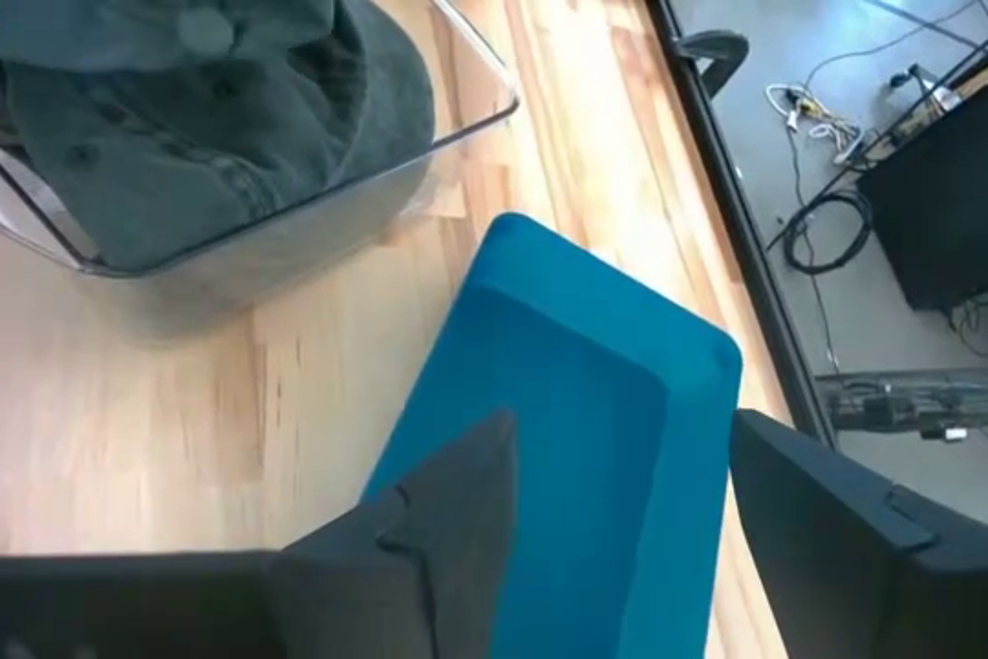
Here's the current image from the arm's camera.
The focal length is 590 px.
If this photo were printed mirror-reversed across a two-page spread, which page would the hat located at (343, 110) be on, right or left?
right

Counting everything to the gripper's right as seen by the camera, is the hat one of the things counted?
no

